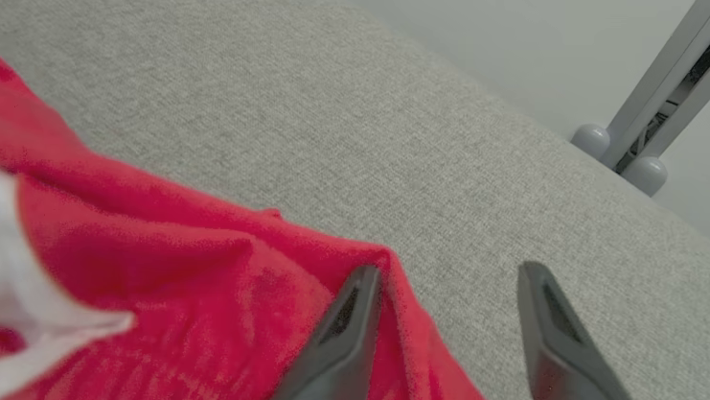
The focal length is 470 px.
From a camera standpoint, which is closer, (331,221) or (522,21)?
(331,221)

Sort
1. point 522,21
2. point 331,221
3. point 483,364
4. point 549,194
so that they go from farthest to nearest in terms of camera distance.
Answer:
point 522,21 → point 549,194 → point 331,221 → point 483,364

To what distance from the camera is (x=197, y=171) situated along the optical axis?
6.27 inches

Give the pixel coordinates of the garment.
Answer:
(116, 285)

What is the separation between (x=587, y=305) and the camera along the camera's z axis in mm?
149

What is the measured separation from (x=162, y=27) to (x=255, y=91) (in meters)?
0.052

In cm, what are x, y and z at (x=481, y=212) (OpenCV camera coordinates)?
(4.6, 0.4, 16.9)

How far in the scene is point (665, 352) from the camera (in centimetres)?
14.0

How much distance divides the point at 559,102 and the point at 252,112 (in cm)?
42.7

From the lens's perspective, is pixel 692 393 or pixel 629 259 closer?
pixel 692 393

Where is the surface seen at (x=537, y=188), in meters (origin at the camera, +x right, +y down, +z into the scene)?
(0.074, -0.005, 0.186)

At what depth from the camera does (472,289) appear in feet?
0.475

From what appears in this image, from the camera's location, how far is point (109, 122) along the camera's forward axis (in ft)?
0.551

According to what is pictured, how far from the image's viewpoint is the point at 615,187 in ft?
0.659

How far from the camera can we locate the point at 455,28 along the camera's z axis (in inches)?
21.66

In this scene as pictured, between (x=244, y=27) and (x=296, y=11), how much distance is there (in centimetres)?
3.3

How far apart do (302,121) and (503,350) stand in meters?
0.110

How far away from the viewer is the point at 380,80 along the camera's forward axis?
0.712 ft
